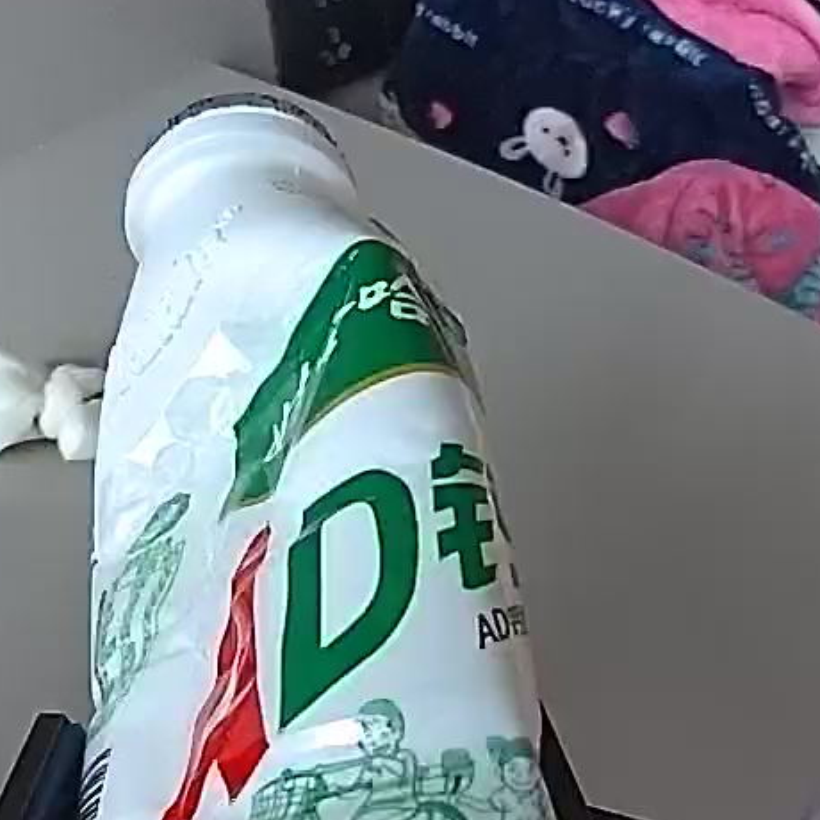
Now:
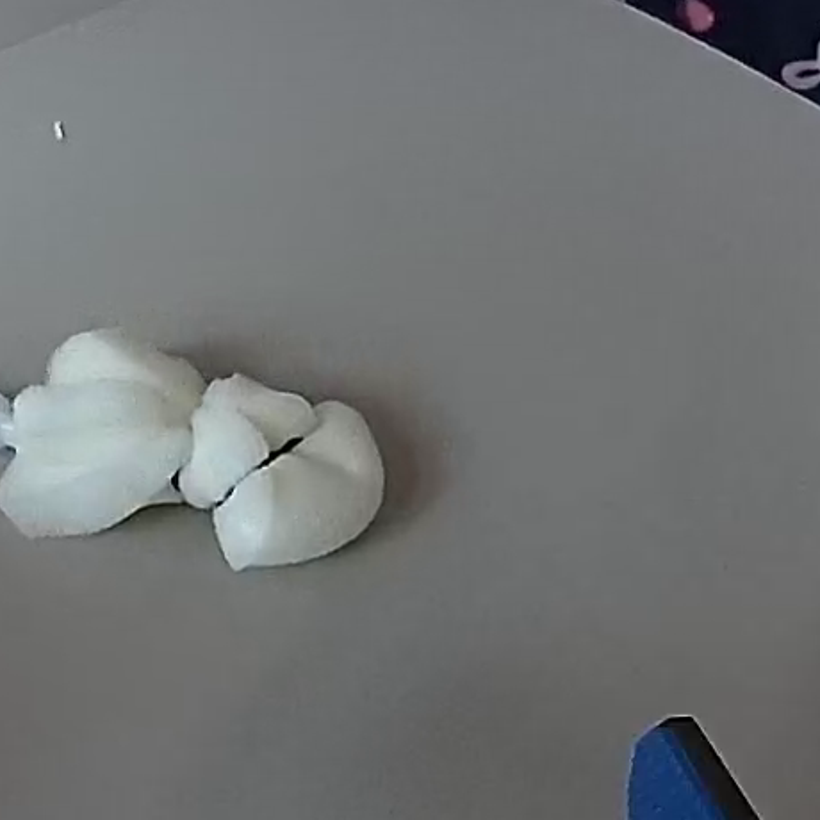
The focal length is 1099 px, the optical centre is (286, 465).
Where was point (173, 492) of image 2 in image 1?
[36, 430]
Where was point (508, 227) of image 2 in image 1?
hidden
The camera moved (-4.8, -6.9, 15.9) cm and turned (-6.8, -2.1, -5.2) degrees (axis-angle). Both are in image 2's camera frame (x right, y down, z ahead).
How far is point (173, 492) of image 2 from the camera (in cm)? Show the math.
In image 1: (36, 430)
Lens distortion: small
With the camera's turn undone = (36, 430) rotated by (6.8, 2.1, 5.2) degrees = (85, 278)
Shift in y = 278 − 492 = -214 px
Pixels from centre = 278 − 465 = -187 px
Depth = (focal length × move down − pixels from centre × move ahead) / shift = (1099 × (-6.9) − (-187) × 15.9) / (-214) = (-7583.1 − (-2973.3)) / (-214) = -4609.8 / (-214) = 21.5 cm
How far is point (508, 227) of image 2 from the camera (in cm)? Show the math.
In image 1: hidden, so can't triangulate
Depth ≈ 27.9 cm
